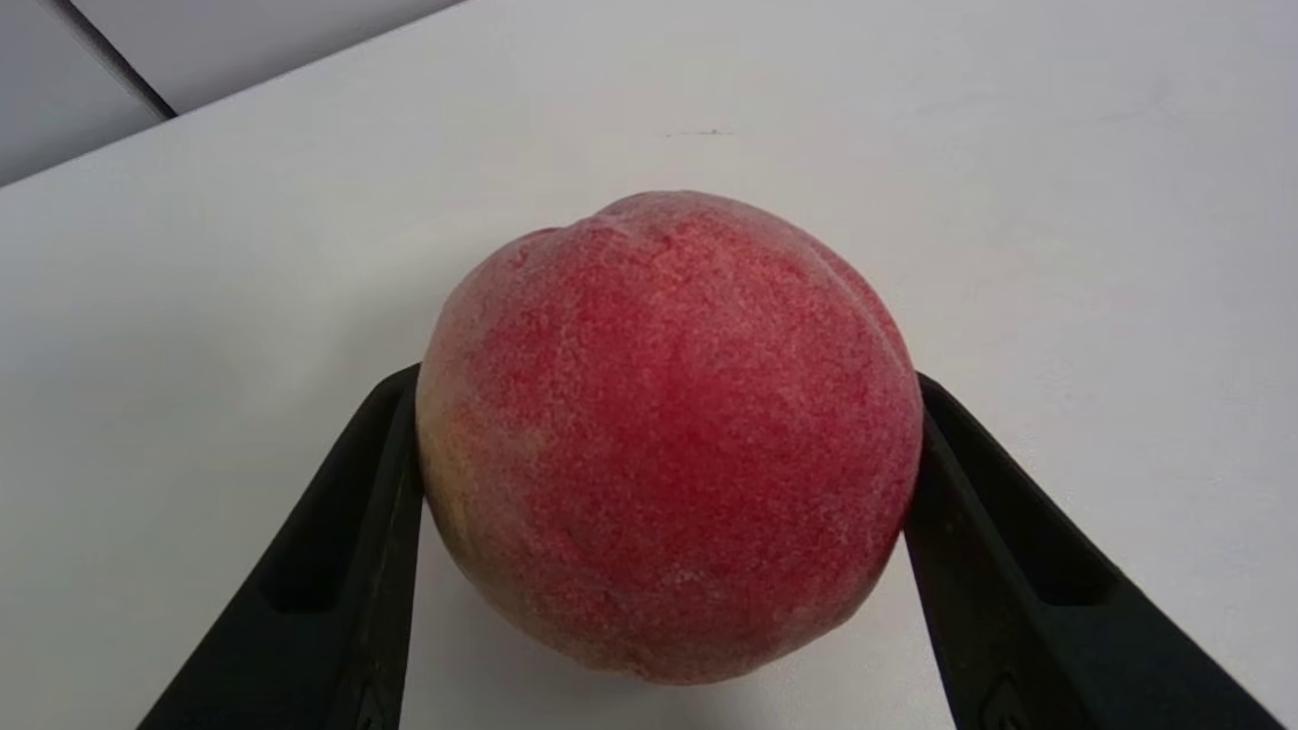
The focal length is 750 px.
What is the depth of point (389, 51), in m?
0.178
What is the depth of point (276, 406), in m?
0.160
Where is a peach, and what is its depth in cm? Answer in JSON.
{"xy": [669, 390], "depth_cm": 8.1}
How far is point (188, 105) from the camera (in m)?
0.177
